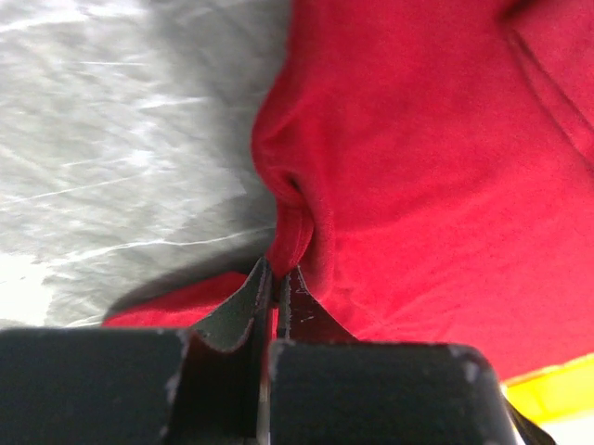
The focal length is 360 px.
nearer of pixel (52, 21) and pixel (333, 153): Pixel (52, 21)
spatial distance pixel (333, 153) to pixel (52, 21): 88 millimetres
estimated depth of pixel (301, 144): 122 millimetres
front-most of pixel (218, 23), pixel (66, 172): Pixel (218, 23)
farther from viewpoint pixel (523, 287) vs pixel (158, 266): Pixel (523, 287)
